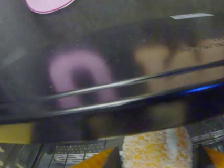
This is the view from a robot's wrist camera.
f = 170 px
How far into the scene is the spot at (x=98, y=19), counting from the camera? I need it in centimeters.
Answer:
around 51.1cm
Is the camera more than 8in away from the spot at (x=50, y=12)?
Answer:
yes
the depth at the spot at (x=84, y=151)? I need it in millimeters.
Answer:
around 220mm
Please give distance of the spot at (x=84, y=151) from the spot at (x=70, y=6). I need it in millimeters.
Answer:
around 485mm
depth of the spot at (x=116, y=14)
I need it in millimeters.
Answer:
around 494mm
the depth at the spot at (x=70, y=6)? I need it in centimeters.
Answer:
around 49.7cm
